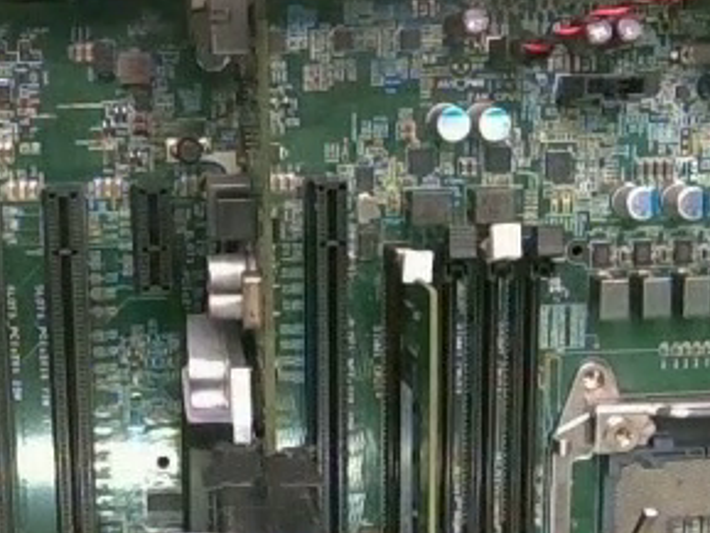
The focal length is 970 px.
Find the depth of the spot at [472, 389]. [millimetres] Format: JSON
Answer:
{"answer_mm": 249}
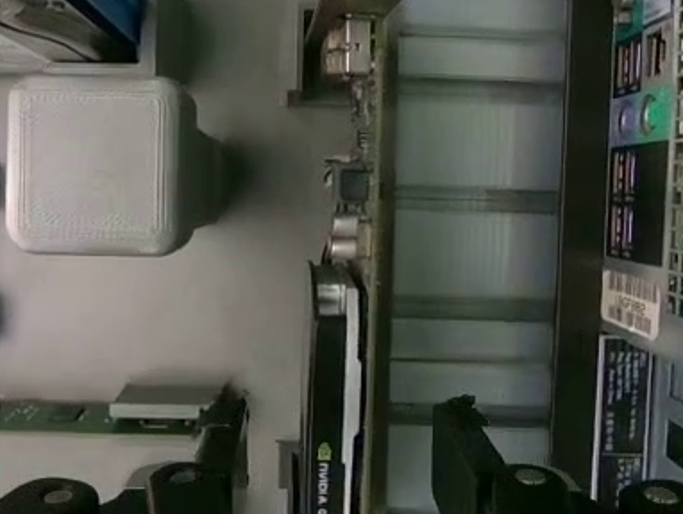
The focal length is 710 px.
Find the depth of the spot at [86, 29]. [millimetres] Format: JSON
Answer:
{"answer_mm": 179}
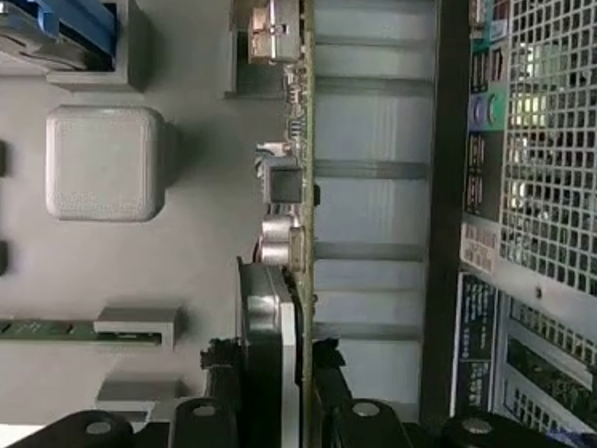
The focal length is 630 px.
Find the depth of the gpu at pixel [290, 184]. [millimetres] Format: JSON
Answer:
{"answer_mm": 152}
